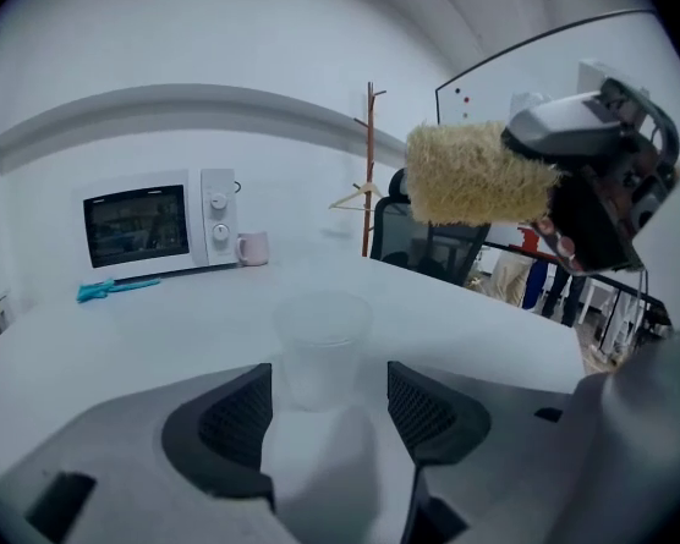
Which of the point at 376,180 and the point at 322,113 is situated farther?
the point at 376,180

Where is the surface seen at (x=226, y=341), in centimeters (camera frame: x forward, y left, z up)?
(18.1, 12.8, -8.0)

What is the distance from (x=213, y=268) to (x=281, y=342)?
15.14 inches

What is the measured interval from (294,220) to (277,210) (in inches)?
4.40

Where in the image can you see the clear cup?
[323, 349]

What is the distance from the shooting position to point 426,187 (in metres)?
0.09

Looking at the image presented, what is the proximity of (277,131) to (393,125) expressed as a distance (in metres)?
0.79

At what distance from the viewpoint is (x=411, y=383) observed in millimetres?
67

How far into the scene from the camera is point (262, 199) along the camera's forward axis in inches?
33.83

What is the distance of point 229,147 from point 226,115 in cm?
17.2

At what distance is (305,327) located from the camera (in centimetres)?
22.9

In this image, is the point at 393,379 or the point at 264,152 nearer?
the point at 393,379

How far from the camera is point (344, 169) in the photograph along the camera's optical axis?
109.2 centimetres

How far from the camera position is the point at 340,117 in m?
0.87

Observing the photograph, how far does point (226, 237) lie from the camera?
404 millimetres

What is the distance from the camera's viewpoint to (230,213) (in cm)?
39.6

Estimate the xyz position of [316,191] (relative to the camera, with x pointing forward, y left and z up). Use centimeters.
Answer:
(102.3, 13.6, 47.3)

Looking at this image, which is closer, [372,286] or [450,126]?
[450,126]
